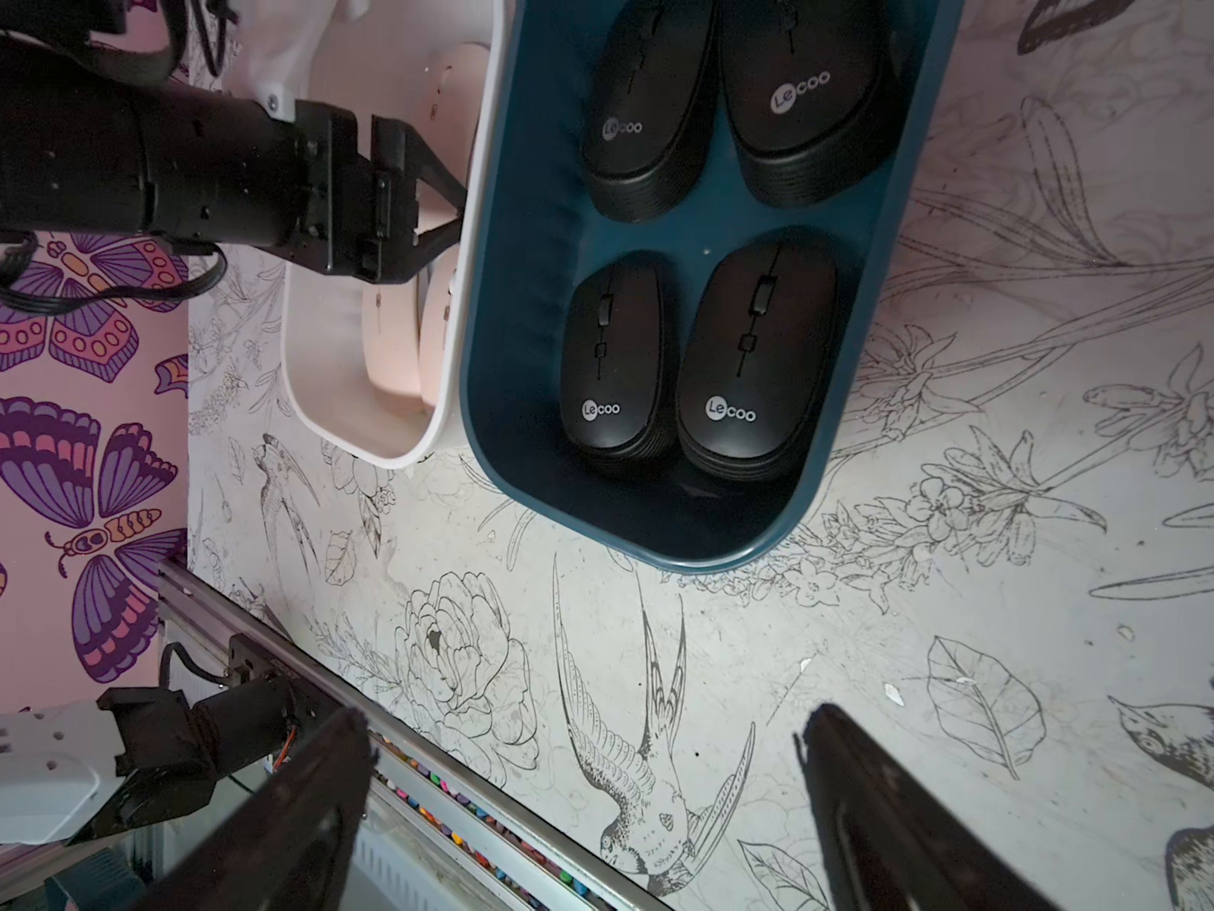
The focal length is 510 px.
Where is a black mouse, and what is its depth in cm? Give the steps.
Position in the image: (655, 77)
Endpoints: (588, 98), (712, 117)
Apparent span = √((712 − 588)² + (117 − 98)²) = 125 px
True span ≈ 5.9 cm
Depth = focal length × true span ÷ apparent span = 510 × 5.9 ÷ 125 = 24.1 cm
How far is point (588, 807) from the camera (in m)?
0.297
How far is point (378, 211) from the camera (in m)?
0.241
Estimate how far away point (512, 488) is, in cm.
22.9
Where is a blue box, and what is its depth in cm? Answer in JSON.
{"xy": [681, 542], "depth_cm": 19.9}
